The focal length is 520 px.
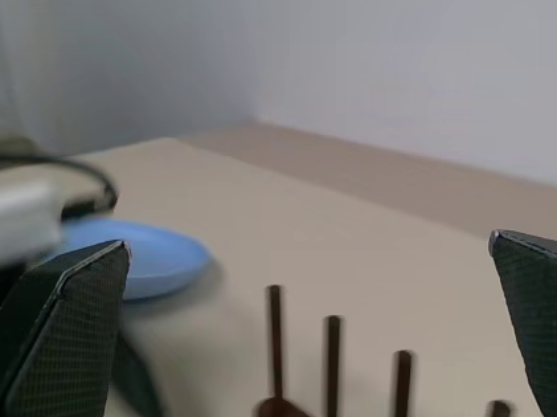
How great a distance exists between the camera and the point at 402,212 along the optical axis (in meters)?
0.572

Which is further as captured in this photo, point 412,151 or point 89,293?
point 412,151

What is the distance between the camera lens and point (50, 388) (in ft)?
0.215

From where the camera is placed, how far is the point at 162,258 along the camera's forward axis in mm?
459

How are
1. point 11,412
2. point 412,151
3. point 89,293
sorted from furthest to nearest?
point 412,151
point 89,293
point 11,412

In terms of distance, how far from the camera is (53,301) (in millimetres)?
69

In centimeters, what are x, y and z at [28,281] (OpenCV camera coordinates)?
(-3.7, 1.1, 7.5)

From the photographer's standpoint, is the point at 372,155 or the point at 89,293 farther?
the point at 372,155

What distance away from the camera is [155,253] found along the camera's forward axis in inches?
18.37

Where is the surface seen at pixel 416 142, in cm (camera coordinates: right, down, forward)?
(20.7, -10.0, 79.5)

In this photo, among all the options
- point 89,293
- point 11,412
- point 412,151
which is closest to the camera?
point 11,412

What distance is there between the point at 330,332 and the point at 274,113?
2.505 ft

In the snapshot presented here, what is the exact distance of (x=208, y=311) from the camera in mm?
392

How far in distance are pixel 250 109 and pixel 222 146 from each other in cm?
16.5

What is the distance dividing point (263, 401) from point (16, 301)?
0.742ft

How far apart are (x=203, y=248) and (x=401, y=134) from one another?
459mm

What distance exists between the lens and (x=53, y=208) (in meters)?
0.213

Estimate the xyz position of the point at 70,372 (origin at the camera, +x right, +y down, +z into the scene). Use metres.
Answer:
(-0.029, 0.023, 0.071)

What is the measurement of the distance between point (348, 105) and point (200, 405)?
64.7 cm

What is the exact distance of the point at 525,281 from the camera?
0.299ft

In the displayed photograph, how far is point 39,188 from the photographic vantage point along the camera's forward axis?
0.709ft

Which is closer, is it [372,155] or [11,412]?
[11,412]

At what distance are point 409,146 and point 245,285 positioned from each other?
1.526 feet
